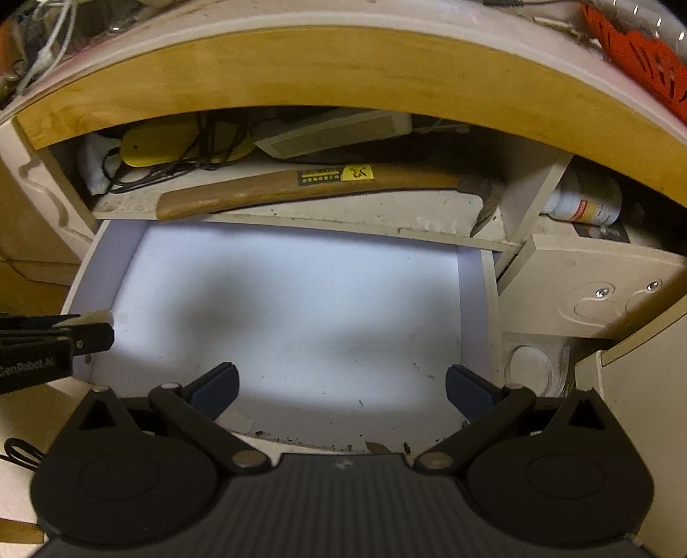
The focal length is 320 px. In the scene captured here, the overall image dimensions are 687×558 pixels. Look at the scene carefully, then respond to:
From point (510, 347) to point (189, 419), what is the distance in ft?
1.418

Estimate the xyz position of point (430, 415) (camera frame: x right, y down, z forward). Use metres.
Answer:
(0.082, 0.114, 0.268)

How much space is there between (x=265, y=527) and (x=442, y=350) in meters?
0.284

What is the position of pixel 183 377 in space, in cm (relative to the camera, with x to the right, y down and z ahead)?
(-15.7, 8.8, 28.4)

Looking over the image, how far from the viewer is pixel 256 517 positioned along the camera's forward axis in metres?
0.040

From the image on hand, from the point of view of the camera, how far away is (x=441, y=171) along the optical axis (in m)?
0.267

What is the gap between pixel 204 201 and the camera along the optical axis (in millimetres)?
252

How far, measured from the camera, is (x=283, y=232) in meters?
0.364

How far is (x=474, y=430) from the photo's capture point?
65mm

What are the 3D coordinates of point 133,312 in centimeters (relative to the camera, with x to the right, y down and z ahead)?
(-24.2, 2.7, 31.6)

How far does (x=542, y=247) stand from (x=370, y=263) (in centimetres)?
18.2

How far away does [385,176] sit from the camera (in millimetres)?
261

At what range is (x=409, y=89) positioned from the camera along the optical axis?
13.9 centimetres

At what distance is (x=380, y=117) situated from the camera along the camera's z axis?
0.766ft

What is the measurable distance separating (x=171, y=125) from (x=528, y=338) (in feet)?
1.699

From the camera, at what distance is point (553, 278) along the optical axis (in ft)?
0.787

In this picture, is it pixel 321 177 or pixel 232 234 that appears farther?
pixel 232 234

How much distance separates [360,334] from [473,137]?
23.2 cm

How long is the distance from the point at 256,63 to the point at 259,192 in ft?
0.428

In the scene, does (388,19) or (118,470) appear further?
(388,19)

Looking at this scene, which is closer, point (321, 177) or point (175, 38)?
point (175, 38)

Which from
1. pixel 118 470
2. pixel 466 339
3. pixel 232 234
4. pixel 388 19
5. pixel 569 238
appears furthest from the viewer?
pixel 232 234

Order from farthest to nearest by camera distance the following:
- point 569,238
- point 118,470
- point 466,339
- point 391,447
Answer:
1. point 466,339
2. point 391,447
3. point 569,238
4. point 118,470
